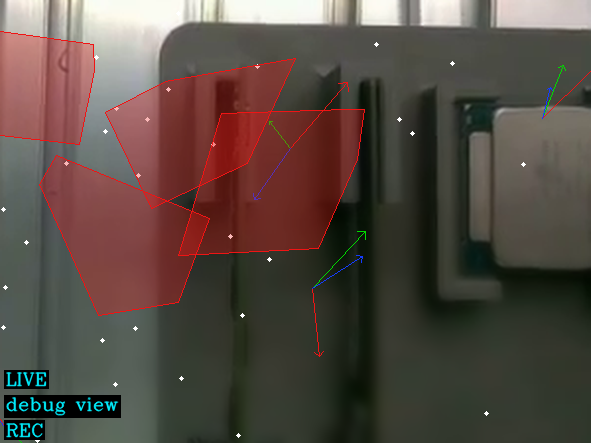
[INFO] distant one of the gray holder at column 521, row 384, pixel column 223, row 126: The gray holder at column 521, row 384.
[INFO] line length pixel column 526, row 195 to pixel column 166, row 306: 0.100 m.
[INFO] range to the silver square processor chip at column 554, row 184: 0.212 m.
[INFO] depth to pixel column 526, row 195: 0.211 m.
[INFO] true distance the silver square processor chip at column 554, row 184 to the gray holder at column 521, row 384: 0.057 m.
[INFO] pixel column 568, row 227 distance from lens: 0.213 m.
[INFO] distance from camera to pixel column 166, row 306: 0.211 m.
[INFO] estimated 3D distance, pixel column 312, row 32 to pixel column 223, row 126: 0.042 m.
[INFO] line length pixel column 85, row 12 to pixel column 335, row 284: 0.103 m.
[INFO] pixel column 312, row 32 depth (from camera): 0.216 m.
